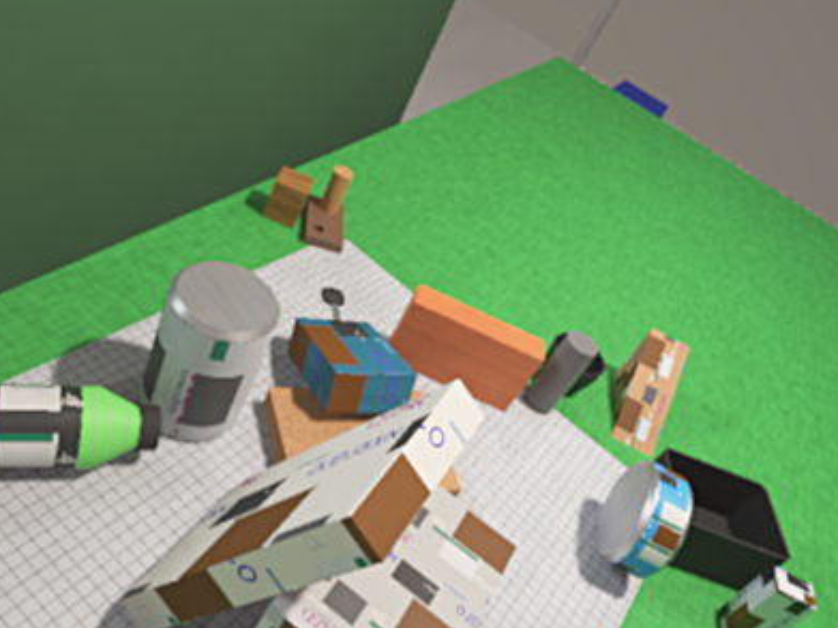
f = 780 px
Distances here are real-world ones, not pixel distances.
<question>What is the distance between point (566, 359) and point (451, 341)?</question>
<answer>0.104 meters.</answer>
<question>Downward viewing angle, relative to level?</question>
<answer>36 deg.</answer>
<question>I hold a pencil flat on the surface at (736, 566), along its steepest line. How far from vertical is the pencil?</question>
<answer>0 deg.</answer>
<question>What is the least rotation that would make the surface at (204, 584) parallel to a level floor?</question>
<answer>90 deg.</answer>
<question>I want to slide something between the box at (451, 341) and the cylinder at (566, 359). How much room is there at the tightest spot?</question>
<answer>0.017 meters.</answer>
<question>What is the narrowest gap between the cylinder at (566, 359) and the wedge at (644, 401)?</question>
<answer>0.064 meters.</answer>
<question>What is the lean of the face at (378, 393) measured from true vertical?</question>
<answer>20 deg.</answer>
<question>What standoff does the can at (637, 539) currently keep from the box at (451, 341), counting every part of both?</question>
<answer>0.106 meters.</answer>
